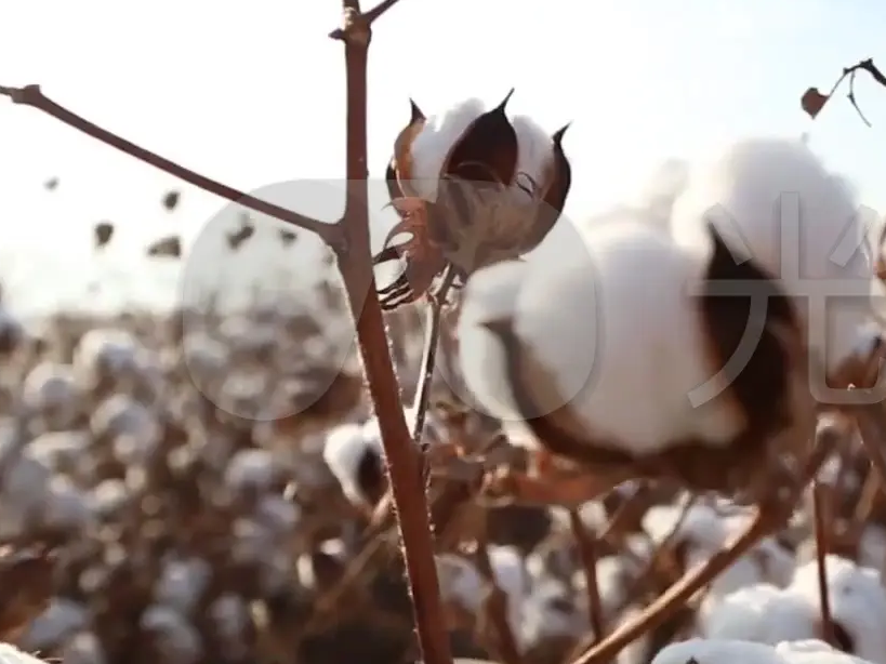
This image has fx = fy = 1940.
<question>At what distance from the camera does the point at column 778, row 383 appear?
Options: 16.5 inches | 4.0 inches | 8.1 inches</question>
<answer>16.5 inches</answer>
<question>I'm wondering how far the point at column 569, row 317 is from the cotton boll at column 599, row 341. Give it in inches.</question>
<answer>0.4 inches.</answer>
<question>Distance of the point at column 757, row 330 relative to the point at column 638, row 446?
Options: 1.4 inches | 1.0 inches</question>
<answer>1.4 inches</answer>
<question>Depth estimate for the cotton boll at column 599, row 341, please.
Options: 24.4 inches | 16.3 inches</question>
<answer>16.3 inches</answer>
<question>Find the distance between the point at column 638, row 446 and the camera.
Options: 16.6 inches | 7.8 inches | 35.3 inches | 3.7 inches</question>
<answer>16.6 inches</answer>
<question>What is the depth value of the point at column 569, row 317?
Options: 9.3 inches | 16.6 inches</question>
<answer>16.6 inches</answer>
